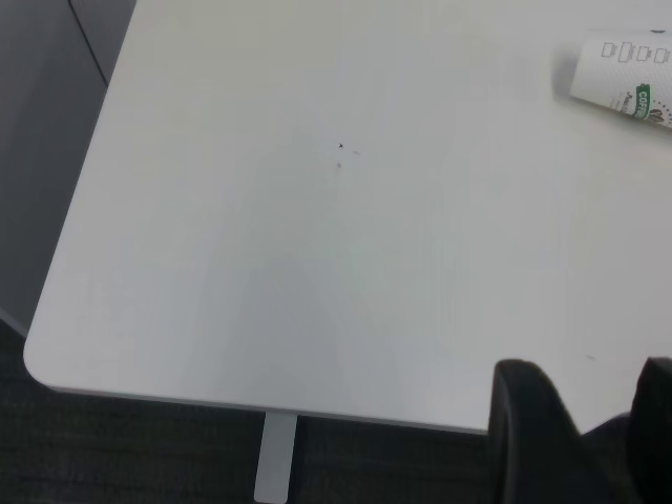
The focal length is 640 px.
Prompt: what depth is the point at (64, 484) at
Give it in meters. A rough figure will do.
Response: 1.26 m

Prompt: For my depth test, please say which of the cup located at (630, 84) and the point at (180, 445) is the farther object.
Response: the point at (180, 445)

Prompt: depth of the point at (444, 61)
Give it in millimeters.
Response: 603 mm

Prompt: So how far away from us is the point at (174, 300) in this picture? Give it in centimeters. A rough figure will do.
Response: 49 cm

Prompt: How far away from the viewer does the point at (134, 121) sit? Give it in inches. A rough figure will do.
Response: 22 in

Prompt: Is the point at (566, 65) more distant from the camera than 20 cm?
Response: yes

